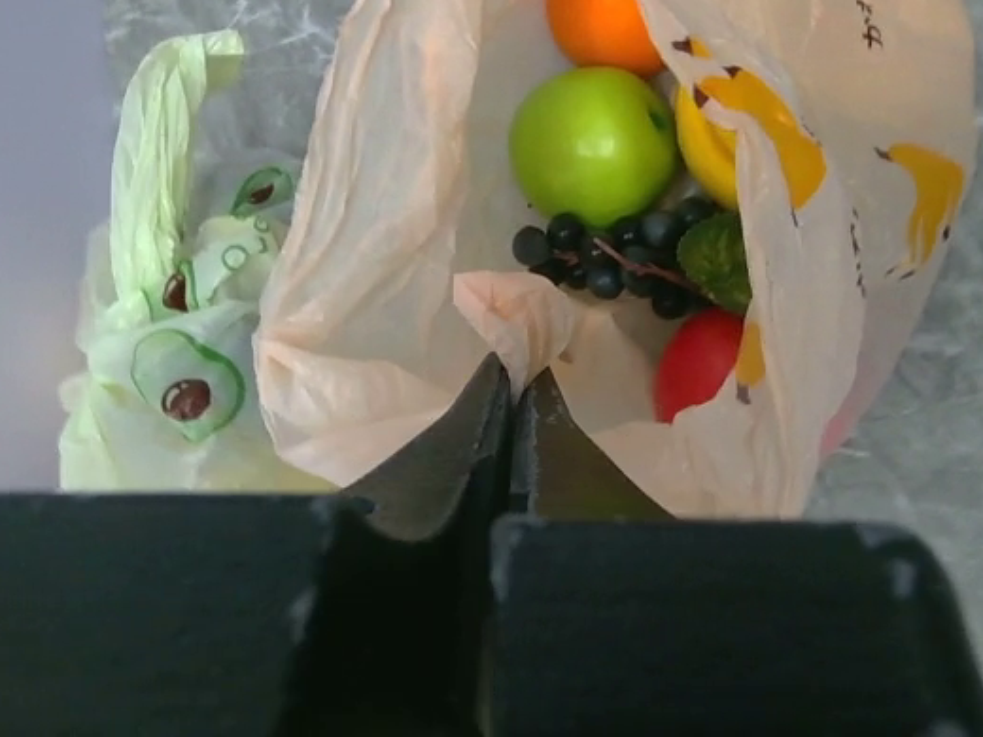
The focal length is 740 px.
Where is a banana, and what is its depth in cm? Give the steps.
Location: (938, 178)
Endpoints: (919, 146), (929, 259)
Size in the image = √((929 - 919)² + (259 - 146)²) = 113 px
True size ≈ 4.2 cm
Depth = focal length × true size / size in the image = 740 × 4.2 / 113 = 27.5 cm
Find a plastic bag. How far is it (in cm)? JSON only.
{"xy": [165, 407], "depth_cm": 32.5}
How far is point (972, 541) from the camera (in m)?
0.320
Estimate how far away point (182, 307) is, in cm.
34.7
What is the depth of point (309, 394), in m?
0.199
